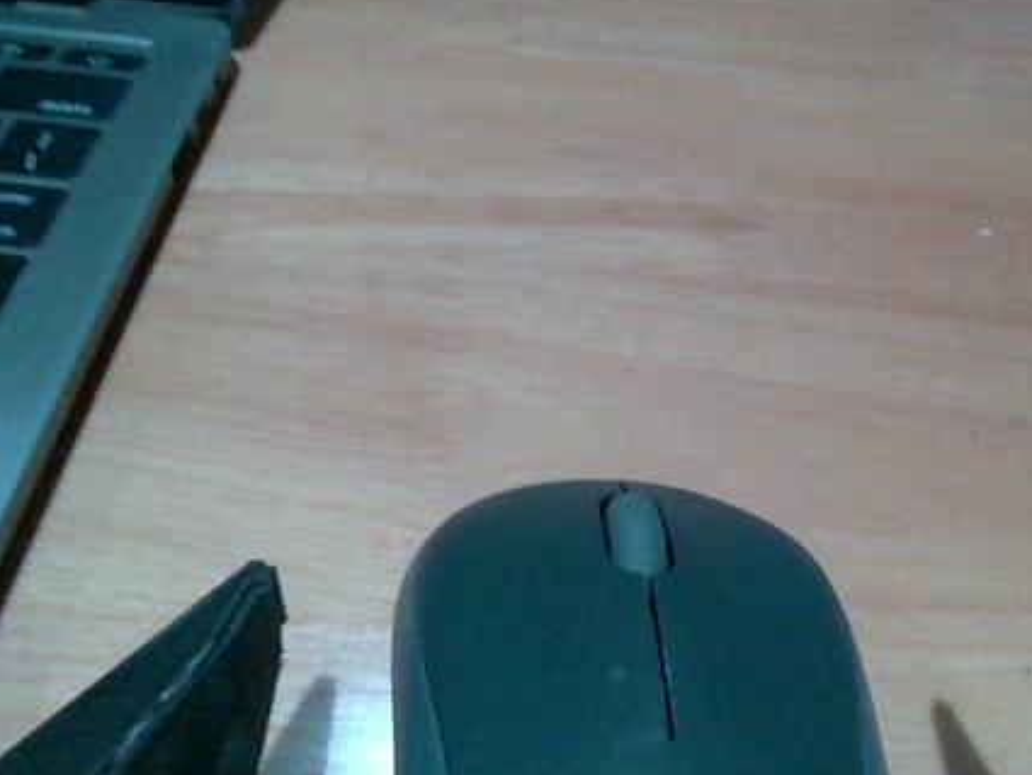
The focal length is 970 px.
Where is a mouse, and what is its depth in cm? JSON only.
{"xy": [637, 747], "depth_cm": 10.0}
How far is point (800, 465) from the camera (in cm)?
17.5
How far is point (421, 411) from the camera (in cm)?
17.5
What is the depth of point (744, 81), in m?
0.27
